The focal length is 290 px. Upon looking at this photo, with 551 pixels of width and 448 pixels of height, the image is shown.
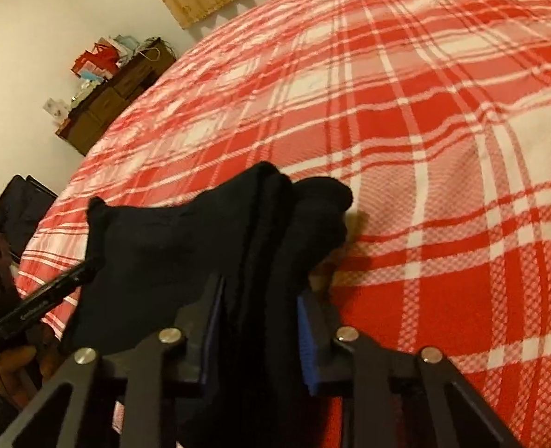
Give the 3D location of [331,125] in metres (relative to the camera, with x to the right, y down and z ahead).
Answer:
(0.041, -0.071, 0.196)

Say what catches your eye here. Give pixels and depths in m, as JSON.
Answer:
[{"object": "pants", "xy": [245, 226], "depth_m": 0.133}, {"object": "wooden dresser", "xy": [115, 91], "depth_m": 1.739}, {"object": "dark chair", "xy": [17, 208], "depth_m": 1.408}]

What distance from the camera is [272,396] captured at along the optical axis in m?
0.098

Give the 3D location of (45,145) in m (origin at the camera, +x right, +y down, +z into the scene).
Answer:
(-1.840, -0.614, 1.687)

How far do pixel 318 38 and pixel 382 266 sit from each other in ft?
1.135

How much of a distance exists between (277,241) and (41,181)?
2.416 meters

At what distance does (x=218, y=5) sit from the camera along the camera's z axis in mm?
1755

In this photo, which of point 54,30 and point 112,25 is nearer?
point 54,30

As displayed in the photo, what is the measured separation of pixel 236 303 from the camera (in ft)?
0.376

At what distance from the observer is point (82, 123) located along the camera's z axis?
5.491 feet

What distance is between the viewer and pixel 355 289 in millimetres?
122

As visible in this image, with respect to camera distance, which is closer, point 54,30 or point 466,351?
point 466,351

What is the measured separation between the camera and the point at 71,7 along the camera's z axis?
1.678 metres

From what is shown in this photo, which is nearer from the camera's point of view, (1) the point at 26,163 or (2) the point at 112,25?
(1) the point at 26,163

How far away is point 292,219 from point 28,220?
7.051 ft

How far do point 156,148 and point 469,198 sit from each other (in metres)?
0.404

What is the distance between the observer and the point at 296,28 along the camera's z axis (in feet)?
1.389

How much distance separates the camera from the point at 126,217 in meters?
0.239
